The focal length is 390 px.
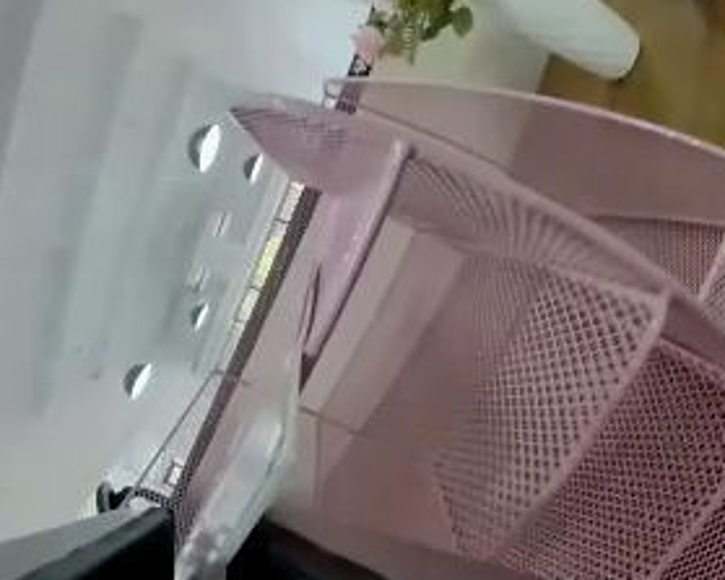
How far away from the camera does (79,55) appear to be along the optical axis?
8.426ft

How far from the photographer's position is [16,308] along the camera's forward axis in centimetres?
282.9

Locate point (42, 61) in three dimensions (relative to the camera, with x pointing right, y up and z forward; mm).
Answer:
(-2367, 1976, 2201)

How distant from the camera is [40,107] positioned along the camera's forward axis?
2.368m

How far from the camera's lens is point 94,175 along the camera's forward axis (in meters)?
3.330

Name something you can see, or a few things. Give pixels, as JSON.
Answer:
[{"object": "organizer", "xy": [596, 368]}]

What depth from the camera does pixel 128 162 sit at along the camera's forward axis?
3.768 metres

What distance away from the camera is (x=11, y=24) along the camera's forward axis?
1.766 metres

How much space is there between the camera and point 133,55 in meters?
3.220

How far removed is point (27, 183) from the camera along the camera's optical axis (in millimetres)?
2508
